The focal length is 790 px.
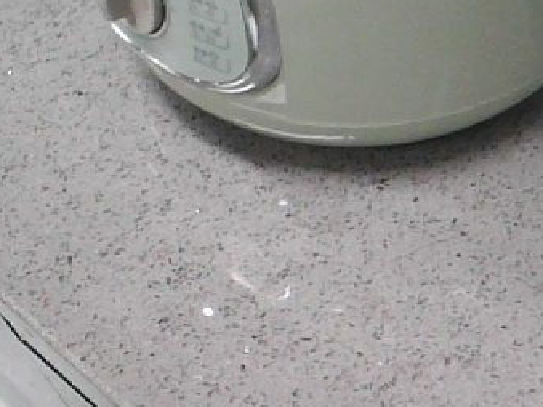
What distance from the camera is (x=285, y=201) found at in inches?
14.02

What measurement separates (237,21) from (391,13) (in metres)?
0.06

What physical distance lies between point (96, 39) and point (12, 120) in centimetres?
6.8

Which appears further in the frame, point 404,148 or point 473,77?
point 404,148

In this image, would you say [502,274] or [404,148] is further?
[404,148]

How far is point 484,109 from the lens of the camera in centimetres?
33.7

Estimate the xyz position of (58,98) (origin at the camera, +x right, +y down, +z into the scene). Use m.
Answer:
(-0.107, -0.052, 0.408)

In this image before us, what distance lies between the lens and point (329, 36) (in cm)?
29.3

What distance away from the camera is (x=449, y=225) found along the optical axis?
0.34 meters

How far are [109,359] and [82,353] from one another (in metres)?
0.01

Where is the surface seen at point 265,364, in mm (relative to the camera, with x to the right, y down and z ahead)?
(-3, 63, 307)

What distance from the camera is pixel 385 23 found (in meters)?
0.29

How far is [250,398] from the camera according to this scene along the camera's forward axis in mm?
298

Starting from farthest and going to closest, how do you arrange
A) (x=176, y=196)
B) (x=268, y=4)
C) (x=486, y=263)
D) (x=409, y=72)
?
(x=176, y=196) → (x=486, y=263) → (x=409, y=72) → (x=268, y=4)

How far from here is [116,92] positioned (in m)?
0.41

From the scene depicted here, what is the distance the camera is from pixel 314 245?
0.34 meters

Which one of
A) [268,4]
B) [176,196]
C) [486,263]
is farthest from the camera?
[176,196]

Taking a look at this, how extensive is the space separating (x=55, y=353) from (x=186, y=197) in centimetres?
9.0

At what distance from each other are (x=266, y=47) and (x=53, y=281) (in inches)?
5.30

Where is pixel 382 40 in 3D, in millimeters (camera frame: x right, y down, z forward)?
(41, -60, 295)

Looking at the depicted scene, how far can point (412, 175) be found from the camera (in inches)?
14.20

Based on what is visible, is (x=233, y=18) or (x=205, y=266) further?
(x=205, y=266)

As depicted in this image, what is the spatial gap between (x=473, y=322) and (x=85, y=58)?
24.4 centimetres
